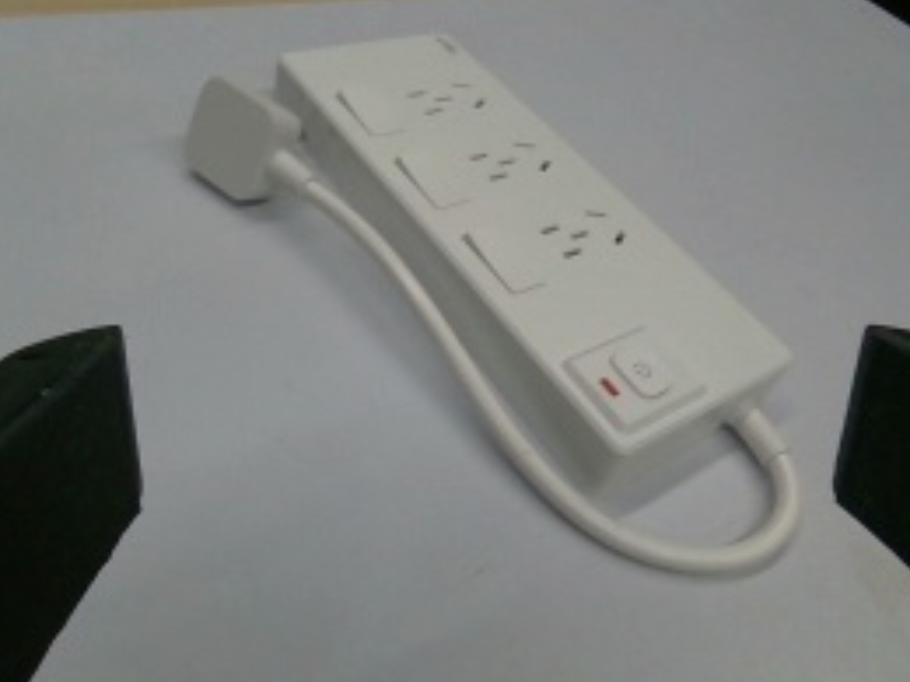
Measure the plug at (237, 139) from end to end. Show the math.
Physical size ≈ 3.7 cm
Edge pixels: (215, 187), (258, 95)
Size in pixels = √((258 - 215)² + (187 - 95)²) = 102 px
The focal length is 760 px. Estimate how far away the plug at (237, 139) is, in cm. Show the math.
Depth = focal length · physical size / size in pixels = 760 · 3.7 / 102 = 27.6 cm
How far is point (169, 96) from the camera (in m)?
0.313
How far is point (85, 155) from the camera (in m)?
0.279
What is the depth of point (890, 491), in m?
0.087
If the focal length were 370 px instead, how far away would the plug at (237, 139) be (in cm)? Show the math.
Depth = focal length · physical size / size in pixels = 370 · 3.7 / 102 = 13.4 cm
